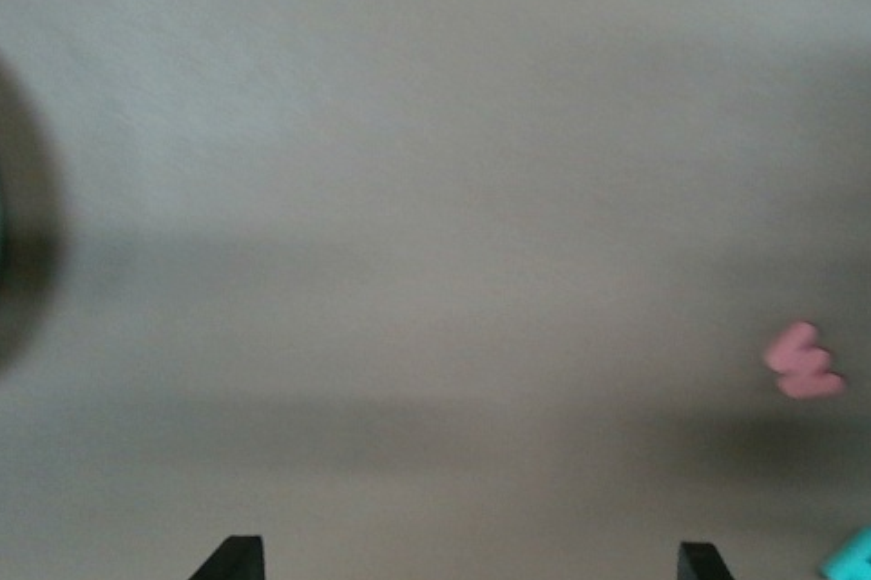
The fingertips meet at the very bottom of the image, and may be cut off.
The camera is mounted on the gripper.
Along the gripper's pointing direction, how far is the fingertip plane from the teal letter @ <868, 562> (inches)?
roughly 6.4 inches

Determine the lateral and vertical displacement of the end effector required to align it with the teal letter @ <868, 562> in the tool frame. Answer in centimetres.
right: 17.8 centimetres and down: 7.3 centimetres

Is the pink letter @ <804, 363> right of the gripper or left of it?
right

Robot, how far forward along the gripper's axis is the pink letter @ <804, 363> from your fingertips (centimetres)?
roughly 15.9 centimetres

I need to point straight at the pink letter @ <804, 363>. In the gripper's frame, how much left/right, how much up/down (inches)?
right: 5.6 inches and up: 1.0 inches

